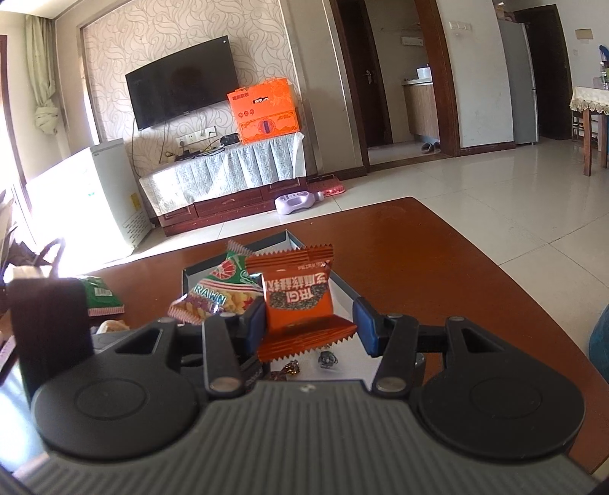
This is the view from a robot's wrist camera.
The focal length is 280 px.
Can you tell how far the surface at (427, 225) is from the camera? 0.43 metres
If I drew a straight line from the surface at (107, 189) to the surface at (427, 225), how long would it be? 2.06 metres
Please compare the surface at (279, 186) and the surface at (330, 170) and say which is nearer to the camera. the surface at (279, 186)
Estimate depth: the surface at (130, 211). 1.94 metres
